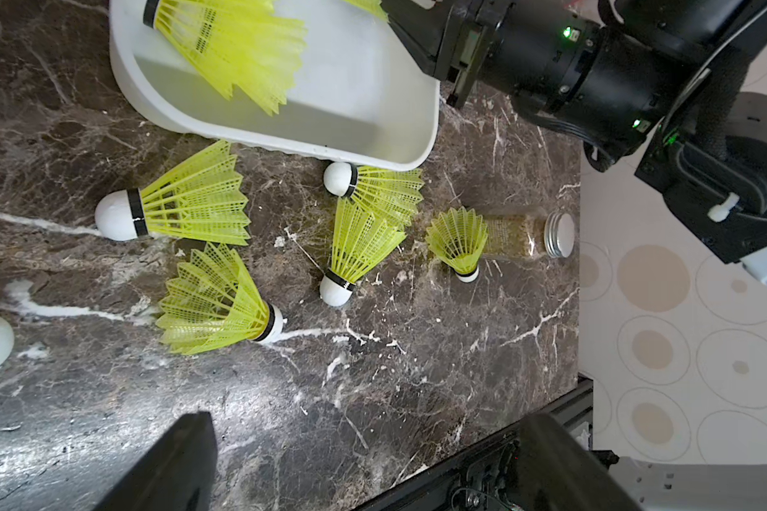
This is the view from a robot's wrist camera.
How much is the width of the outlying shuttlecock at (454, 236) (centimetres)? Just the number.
6.2

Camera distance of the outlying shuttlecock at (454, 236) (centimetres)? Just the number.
43.6

